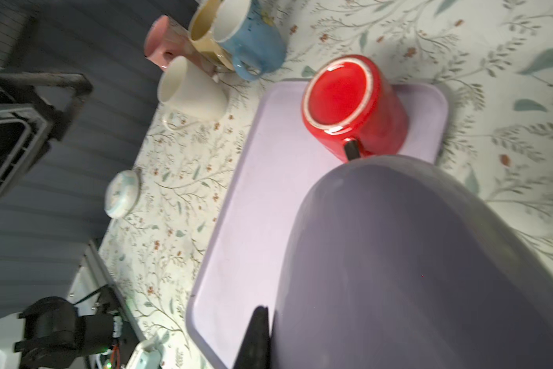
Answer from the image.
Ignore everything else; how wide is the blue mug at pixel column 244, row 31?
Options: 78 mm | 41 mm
78 mm

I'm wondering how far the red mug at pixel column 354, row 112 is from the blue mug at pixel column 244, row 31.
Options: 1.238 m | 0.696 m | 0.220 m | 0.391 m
0.220 m

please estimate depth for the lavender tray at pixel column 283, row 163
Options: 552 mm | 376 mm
376 mm

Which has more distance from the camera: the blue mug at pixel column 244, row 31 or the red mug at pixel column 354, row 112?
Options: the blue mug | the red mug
the blue mug

